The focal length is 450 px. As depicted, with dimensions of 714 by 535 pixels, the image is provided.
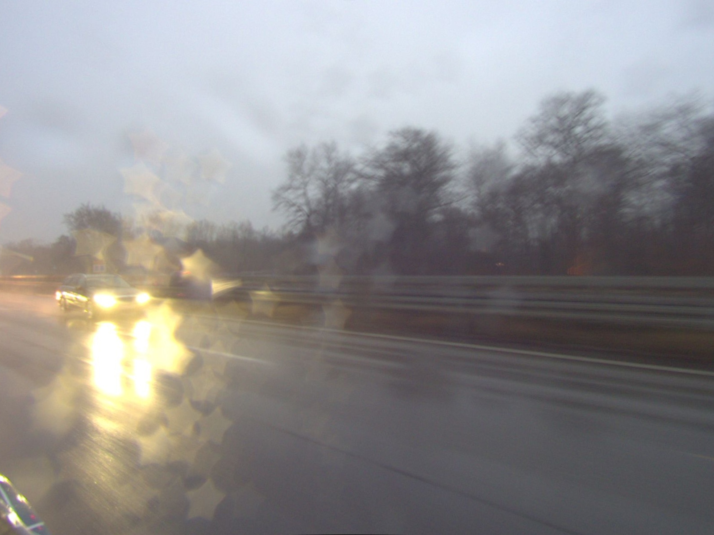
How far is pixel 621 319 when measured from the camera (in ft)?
27.1

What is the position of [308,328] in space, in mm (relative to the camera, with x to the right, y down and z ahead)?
(-1291, 1572, 11711)

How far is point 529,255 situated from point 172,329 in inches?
367

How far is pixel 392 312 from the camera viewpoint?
11806 mm

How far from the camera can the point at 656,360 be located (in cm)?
739

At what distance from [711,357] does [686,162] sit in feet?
85.2

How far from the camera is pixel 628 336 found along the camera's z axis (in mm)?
8132

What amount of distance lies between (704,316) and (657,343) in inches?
36.0

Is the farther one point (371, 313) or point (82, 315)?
point (82, 315)

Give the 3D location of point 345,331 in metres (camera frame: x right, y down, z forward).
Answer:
(-0.30, 1.60, 11.42)

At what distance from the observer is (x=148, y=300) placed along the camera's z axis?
20.8 meters

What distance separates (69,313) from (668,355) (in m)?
18.1

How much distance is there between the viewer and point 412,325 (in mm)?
10686

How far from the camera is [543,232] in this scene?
1960 inches

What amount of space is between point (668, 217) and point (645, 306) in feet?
89.2

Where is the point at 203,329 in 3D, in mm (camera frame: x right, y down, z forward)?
(-4231, 1655, 12206)

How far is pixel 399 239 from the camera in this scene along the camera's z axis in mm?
50813

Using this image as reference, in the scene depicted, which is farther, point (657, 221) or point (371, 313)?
point (657, 221)

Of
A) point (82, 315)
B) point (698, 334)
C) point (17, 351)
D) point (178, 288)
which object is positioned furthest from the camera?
point (178, 288)

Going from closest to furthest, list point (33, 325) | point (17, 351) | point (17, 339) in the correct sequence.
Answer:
point (17, 351) < point (17, 339) < point (33, 325)

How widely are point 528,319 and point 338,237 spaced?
150 ft

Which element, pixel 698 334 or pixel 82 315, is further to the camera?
pixel 82 315

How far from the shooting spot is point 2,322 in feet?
48.8
